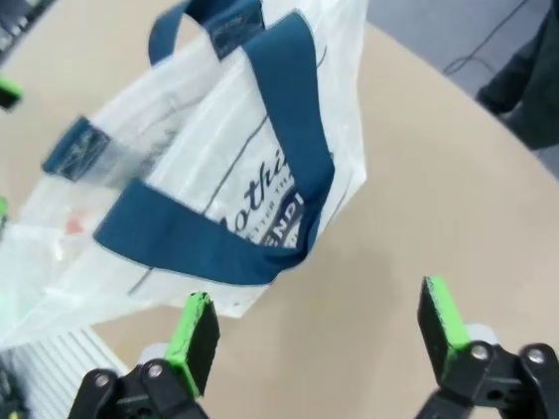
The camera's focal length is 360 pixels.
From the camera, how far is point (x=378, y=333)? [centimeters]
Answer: About 42.1 cm.
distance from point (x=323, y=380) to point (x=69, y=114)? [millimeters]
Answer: About 525 mm.
